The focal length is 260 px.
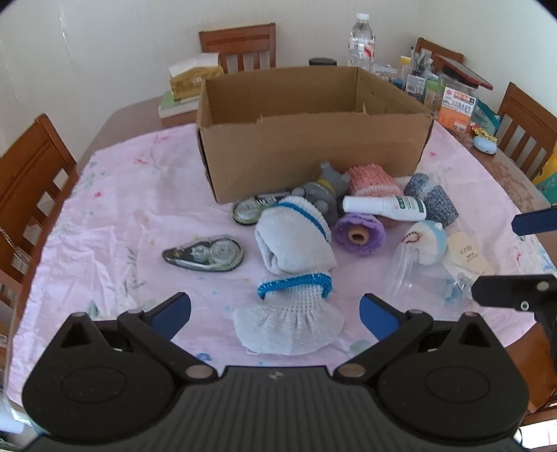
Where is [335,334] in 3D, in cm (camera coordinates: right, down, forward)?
(4.7, 8.0, 19.1)

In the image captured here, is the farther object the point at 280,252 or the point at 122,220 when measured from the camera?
the point at 122,220

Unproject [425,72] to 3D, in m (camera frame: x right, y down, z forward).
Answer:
(0.385, -0.415, 0.487)

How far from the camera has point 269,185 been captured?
303 mm

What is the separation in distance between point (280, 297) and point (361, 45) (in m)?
0.60

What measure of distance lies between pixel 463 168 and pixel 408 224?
21.4 cm

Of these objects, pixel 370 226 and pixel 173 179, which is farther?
pixel 173 179

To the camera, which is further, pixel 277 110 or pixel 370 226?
pixel 277 110

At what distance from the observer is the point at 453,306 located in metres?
0.21

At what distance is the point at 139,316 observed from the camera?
8.7 centimetres

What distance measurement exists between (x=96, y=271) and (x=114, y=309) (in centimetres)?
6.4

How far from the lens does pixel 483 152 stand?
0.41 m

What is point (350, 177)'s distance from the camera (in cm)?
27.0

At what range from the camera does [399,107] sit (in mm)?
327

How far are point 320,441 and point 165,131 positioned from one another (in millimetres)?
533

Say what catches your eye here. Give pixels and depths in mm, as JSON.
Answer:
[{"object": "grey toy", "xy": [324, 191], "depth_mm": 263}, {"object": "open cardboard box", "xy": [313, 156], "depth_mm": 281}, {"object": "white bottle", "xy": [386, 207], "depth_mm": 241}]

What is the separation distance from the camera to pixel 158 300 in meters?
0.23

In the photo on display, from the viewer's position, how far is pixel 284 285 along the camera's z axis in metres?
0.20
